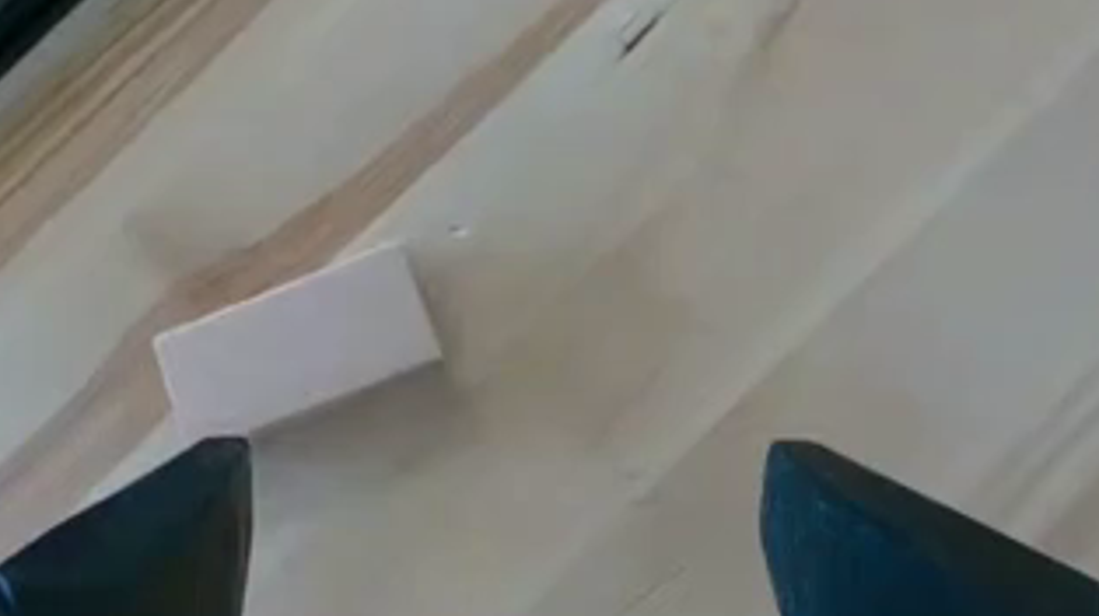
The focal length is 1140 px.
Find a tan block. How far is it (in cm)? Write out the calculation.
Position in the image: (299, 341)
Opposite edges: (170, 399), (424, 298)
Apparent span = sqrt((424 - 170)^2 + (399 - 298)^2) = 273 px
True span: about 6.1 cm
Distance from the camera = focal length * true span / apparent span = 1140 * 6.1 / 273 = 25.5 cm
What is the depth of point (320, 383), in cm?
25.1
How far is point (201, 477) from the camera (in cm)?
9.5
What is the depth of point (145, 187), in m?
0.280
